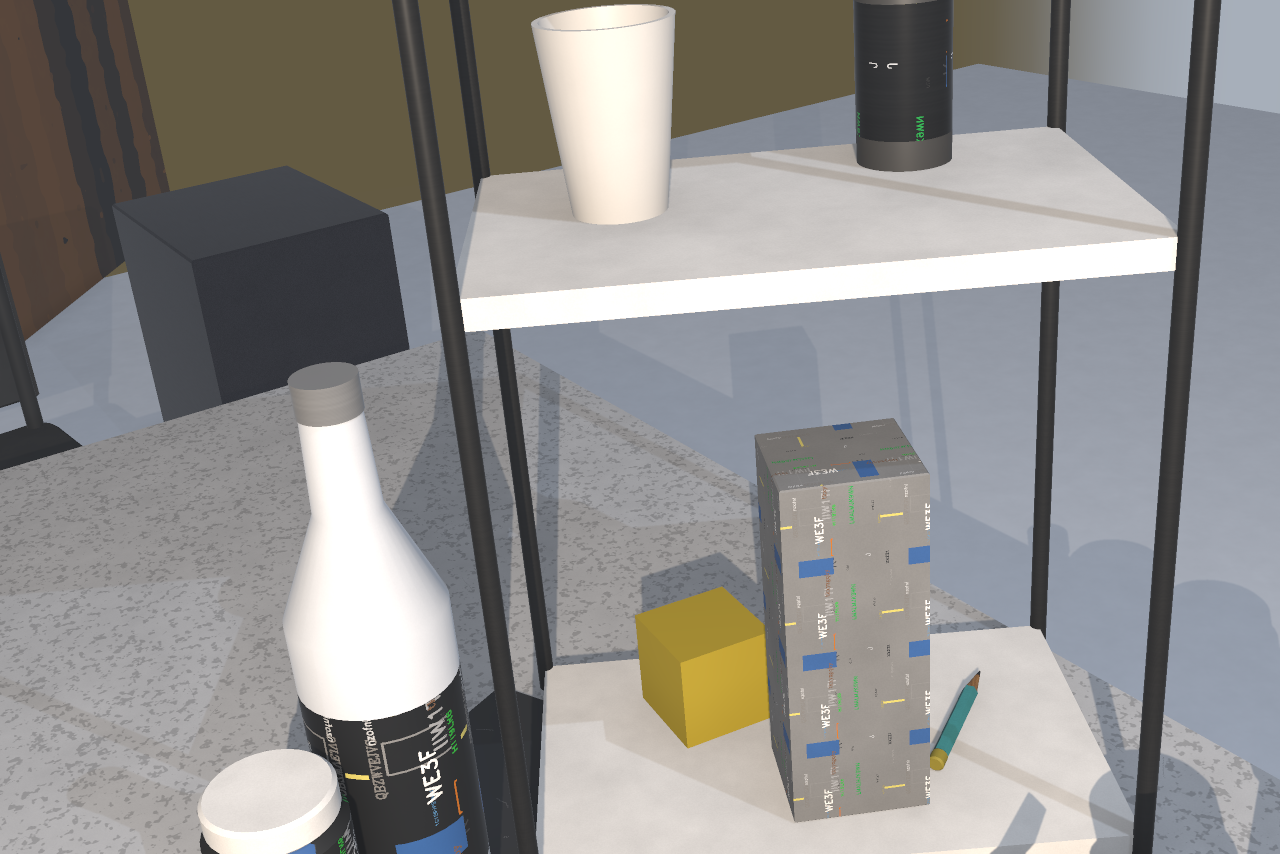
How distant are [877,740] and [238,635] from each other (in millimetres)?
478

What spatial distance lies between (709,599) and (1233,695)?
1748mm

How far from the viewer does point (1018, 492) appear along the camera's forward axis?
2998 mm

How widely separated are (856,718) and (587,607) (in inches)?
11.97

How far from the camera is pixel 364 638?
2.106 ft

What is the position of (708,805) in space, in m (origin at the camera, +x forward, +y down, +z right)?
(0.792, 0.203, 0.037)

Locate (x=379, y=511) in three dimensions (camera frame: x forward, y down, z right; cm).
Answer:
(64.9, 3.7, -11.5)

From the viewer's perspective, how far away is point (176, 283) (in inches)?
107.47

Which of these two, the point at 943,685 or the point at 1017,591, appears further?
the point at 1017,591

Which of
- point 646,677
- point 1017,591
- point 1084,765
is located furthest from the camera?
point 1017,591

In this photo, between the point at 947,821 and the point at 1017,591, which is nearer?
the point at 947,821

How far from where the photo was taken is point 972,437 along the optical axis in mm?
3242

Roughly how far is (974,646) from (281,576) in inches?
19.88

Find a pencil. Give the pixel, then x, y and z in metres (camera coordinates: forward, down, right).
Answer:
(954, 724), at (0.824, 0.166, 0.176)

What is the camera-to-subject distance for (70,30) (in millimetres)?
4663

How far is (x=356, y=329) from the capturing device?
2.81 m

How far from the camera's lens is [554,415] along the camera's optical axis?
4.306 feet

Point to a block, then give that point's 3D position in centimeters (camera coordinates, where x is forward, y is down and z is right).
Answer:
(704, 666), at (82.2, 13.3, 3.6)

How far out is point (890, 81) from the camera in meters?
0.72
